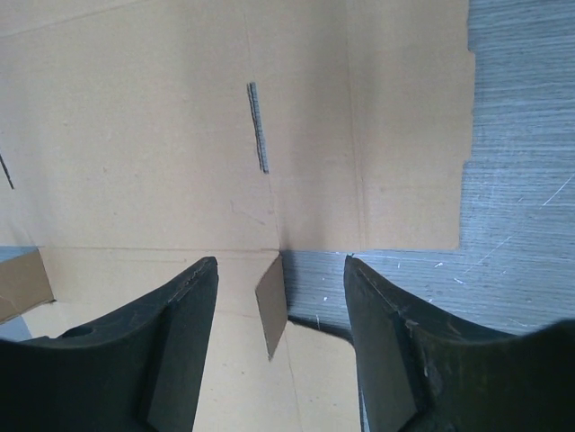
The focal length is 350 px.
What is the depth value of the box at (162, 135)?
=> 260 millimetres.
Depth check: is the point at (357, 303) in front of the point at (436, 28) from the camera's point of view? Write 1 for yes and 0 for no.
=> 1
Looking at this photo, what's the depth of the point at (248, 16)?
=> 213 millimetres.
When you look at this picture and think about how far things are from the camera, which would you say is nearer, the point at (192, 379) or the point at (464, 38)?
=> The point at (192, 379).
